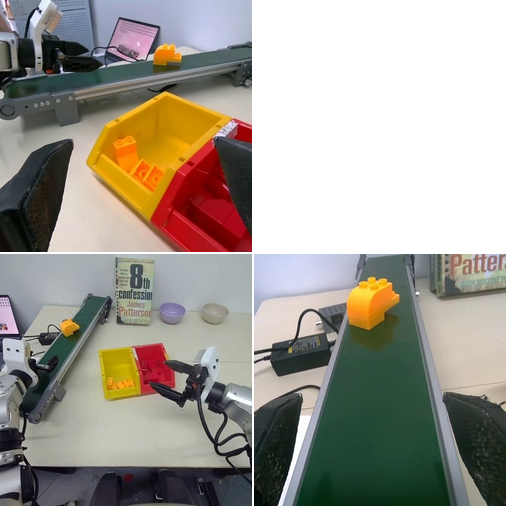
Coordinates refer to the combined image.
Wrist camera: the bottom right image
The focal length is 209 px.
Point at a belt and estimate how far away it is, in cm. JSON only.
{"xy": [382, 411], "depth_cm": 14.8}
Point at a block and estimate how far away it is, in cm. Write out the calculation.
Position in the image: (372, 302)
Endpoints: (349, 323), (390, 282)
Span in pixels = √((390 - 349)² + (323 - 282)²) = 58 px
Physical span ≈ 6.5 cm
Distance from the camera = focal length × physical span / span in pixels = 209 × 6.5 / 58 = 23.4 cm
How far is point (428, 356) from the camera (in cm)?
18.9
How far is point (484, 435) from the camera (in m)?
0.07
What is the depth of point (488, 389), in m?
0.25
